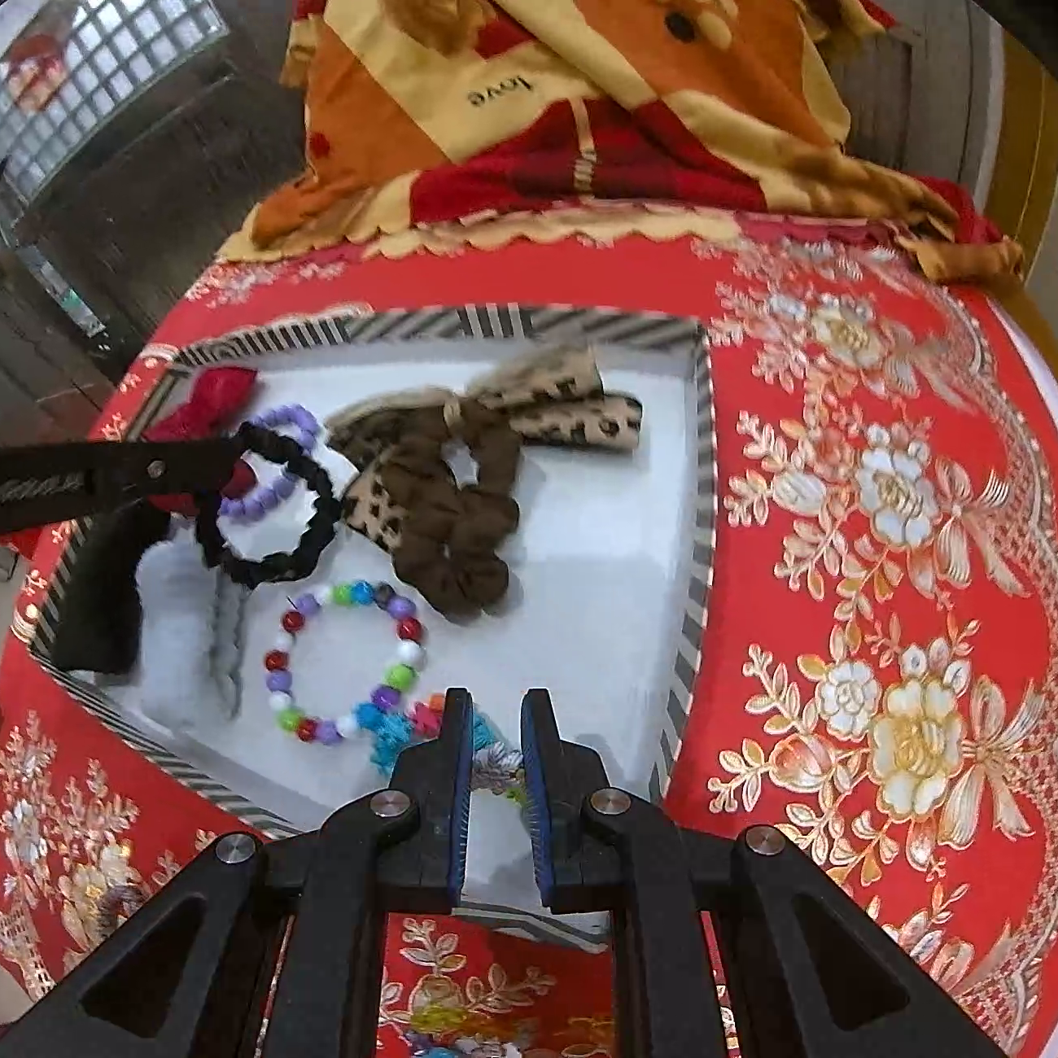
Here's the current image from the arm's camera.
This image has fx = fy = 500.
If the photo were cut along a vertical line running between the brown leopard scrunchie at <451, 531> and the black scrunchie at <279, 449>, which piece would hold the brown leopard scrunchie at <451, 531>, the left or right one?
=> right
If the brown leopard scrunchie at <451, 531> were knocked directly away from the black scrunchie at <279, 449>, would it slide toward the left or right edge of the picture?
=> right
